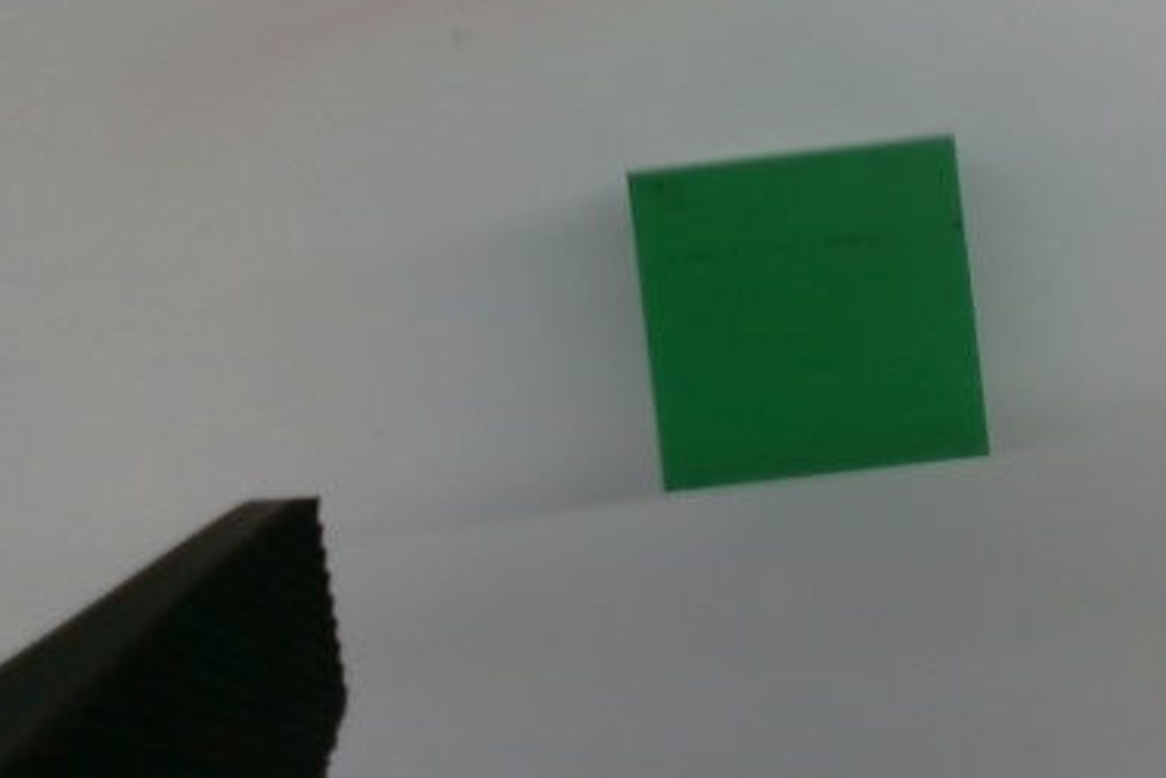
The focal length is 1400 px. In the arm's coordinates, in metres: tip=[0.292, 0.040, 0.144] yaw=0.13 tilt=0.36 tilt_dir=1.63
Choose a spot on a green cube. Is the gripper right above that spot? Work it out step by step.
Green cube: at (798, 246)
Spot straight below the gripper: (810, 442)
Offset right in the image ≈ -0.001 m
Offset up in the image ≈ 0.030 m
Image right, in the arm's axes = (cos(yaw), sin(yaw)) = (cos(0.13), sin(0.13)) = (0.992, 0.130)
Image up, in the arm's axes = (-sin(yaw), cos(yaw)) = (-0.130, 0.992)
Move = offset right * image right + offset up * image up = -0.001 * (0.992, 0.130) + 0.030 * (-0.130, 0.992) = (-0.005, 0.030) m
New position = tip + move = (0.292, 0.040) + (-0.005, 0.030) = (0.287, 0.070) m
Distance to move = sqrt((-0.005)^2 + 0.030^2) = 0.030 m
Lined up (within 0.02 m)? 0.030 >= 0.02, so no
